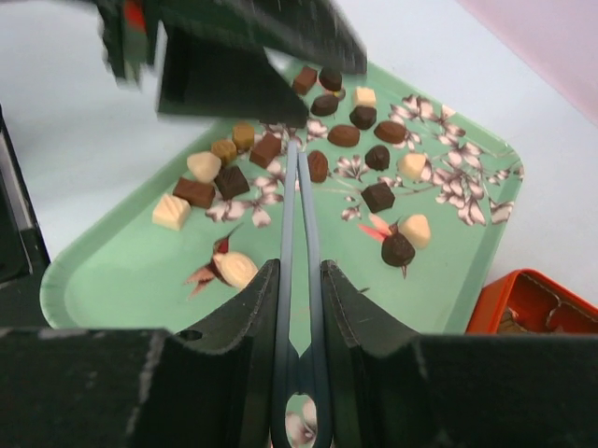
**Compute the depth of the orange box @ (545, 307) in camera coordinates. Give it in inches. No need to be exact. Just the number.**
13

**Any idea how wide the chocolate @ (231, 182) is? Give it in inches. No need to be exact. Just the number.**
1

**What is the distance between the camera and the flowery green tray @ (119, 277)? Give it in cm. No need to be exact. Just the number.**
30

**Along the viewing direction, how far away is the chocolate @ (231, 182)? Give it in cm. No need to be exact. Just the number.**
35

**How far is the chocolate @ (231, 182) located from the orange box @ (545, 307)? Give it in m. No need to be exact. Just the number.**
0.30

